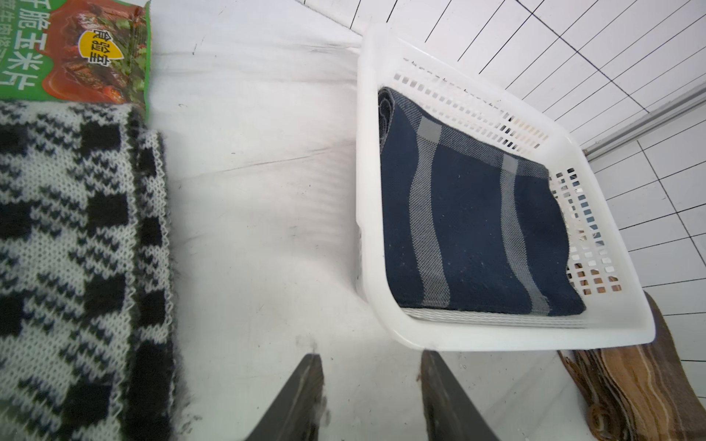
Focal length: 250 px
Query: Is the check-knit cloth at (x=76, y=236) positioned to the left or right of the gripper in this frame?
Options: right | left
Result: left
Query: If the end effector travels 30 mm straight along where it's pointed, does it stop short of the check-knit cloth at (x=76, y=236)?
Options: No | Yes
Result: Yes
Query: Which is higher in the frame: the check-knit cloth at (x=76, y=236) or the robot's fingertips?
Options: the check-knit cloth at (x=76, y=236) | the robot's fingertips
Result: the check-knit cloth at (x=76, y=236)
